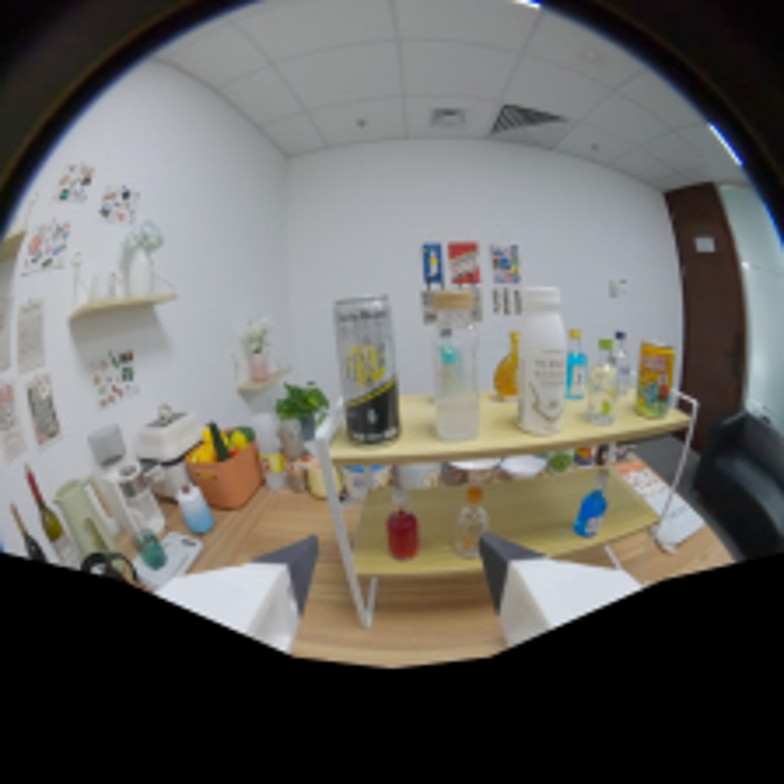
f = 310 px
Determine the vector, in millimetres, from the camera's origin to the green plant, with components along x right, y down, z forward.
(-443, 67, 1471)
